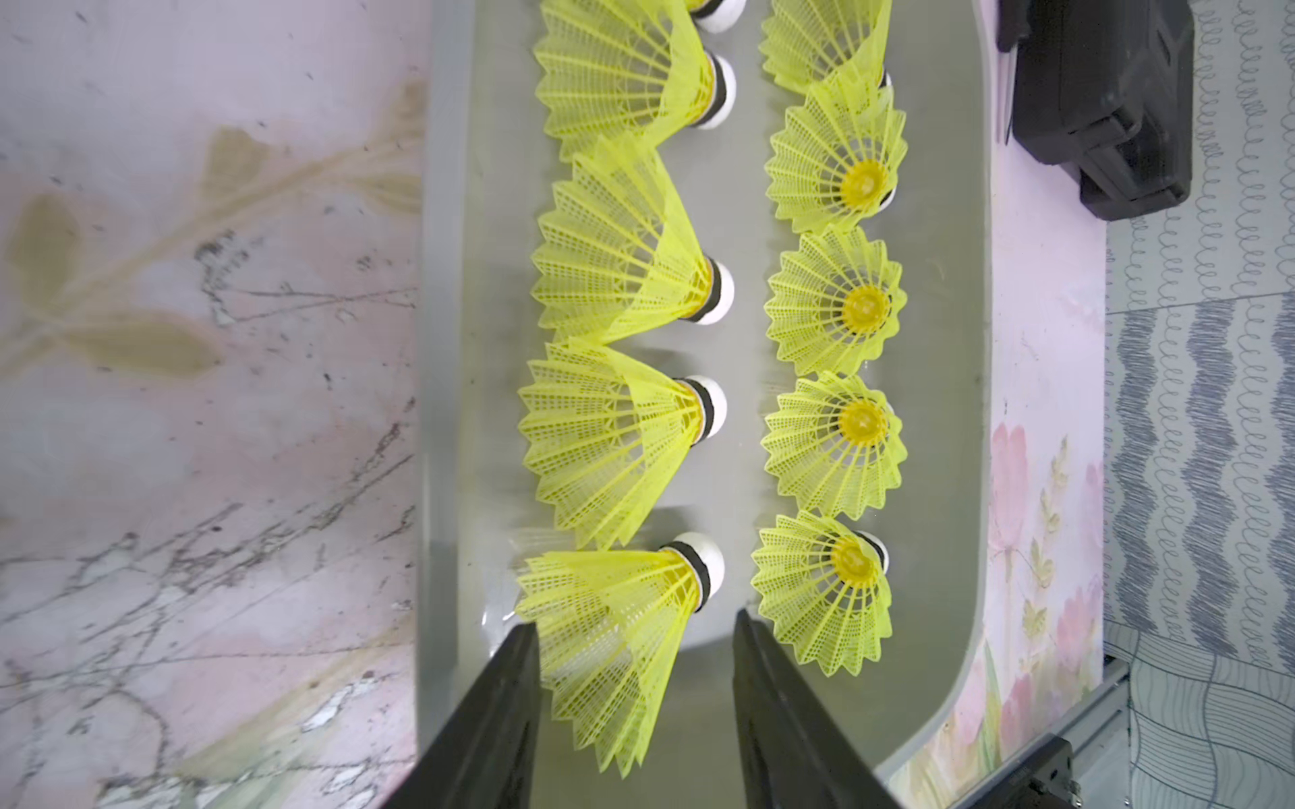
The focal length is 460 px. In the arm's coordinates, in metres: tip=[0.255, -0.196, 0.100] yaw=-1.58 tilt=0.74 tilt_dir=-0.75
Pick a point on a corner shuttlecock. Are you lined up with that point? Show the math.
Corner shuttlecock: at (601, 596)
Spot straight below the gripper: (531, 563)
Offset right in the picture ≈ 0.016 m
Offset up in the picture ≈ -0.007 m
Picture right, in the arm's axes = (cos(yaw), sin(yaw)) = (cos(-1.58), sin(-1.58)) = (-0.009, -1.000)
Picture up, in the arm's axes = (-sin(yaw), cos(yaw)) = (1.000, -0.009)
Move = offset right × picture right + offset up × picture up = 0.016 × (-0.009, -1.000) + (-0.007) × (1.000, -0.009) = (-0.007, -0.016) m
Goal = tip + move = (0.255, -0.196) + (-0.007, -0.016) = (0.248, -0.212) m
Distance to move = √((-0.007)² + (-0.016)²) = 0.017 m
Lined up (within 0.02 m)? 0.017 < 0.02, so yes
